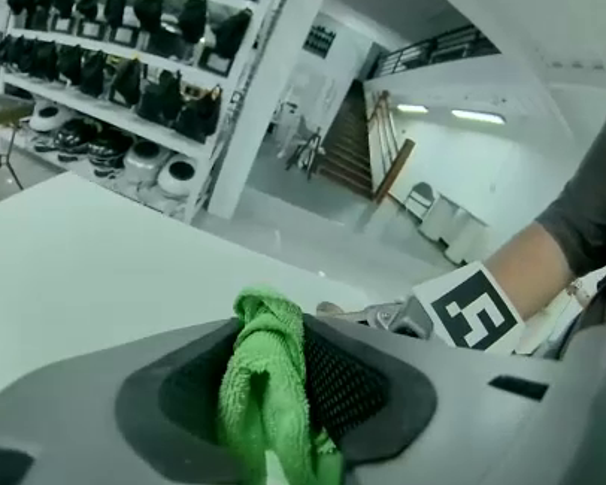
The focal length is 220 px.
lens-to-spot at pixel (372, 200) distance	412 cm
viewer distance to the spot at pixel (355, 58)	285 cm
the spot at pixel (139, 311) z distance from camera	20 cm
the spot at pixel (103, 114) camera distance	90 cm
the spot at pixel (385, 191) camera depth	401 cm
